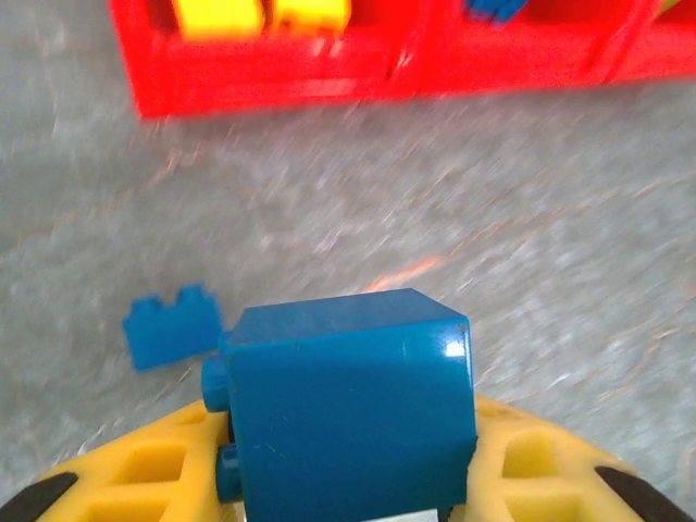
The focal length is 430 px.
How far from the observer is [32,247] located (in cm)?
16.4

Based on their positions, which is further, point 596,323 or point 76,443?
point 596,323

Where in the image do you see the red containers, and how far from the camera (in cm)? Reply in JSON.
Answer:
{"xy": [325, 82], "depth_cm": 17.0}

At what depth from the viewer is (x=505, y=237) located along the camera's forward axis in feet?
0.770

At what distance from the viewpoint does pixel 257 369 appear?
0.209 ft

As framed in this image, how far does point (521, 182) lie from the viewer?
9.64 inches

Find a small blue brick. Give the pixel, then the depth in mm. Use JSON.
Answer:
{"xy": [172, 327], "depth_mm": 148}

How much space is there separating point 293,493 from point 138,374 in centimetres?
12.5

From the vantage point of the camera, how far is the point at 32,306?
16.1 centimetres

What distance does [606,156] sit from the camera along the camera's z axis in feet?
0.886

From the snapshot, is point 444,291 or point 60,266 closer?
point 60,266

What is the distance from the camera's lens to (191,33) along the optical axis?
0.162 meters

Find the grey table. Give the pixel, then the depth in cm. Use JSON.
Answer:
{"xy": [521, 261], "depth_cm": 23.6}

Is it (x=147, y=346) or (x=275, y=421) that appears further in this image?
(x=147, y=346)

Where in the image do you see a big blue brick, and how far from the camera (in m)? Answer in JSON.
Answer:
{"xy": [348, 412], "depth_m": 0.066}

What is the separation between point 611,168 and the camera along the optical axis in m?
0.270

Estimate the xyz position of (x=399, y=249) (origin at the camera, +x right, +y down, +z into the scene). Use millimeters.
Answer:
(28, -6, 213)

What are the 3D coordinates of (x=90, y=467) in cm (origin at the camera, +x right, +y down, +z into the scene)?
(-3.7, 3.0, 6.3)

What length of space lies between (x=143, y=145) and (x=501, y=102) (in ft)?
0.643

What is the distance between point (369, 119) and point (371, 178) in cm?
3.2

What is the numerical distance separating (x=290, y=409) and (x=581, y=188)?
0.840ft
